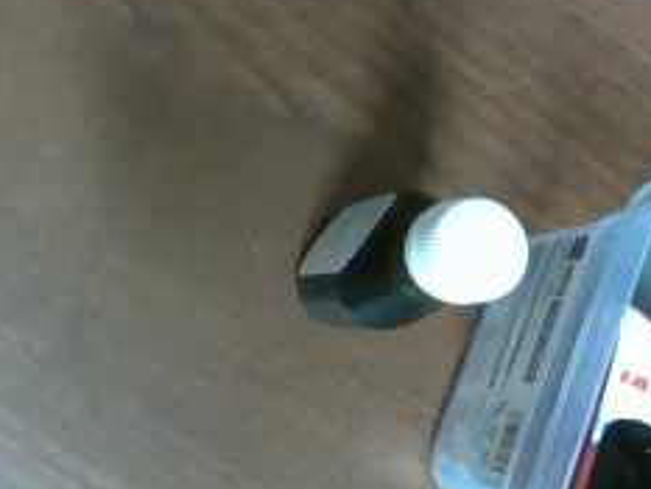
**Question:** The spot at (255, 381) is how far from the camera? Roughly is fine. Don't use digits.
**Answer:** thirty-six centimetres

**Question:** Find the depth of the spot at (476, 23). Roughly is fine. Don't use digits.
**Answer:** forty-one centimetres

**Question:** Work out whether the spot at (459, 258) or the spot at (43, 82) is the more distant one.
**Answer:** the spot at (43, 82)

**Question:** distance camera the spot at (364, 205)
Roughly is fine. Don't use digits.
**Answer:** thirty-four centimetres

**Question:** What's the camera depth reading for the spot at (166, 155)? Roughly is fine. Don't use digits.
**Answer:** thirty-six centimetres

**Question:** Tell me how far into the scene the spot at (264, 213) sits, measured from the camera. Roughly is fine. Don't use digits.
**Answer:** thirty-seven centimetres

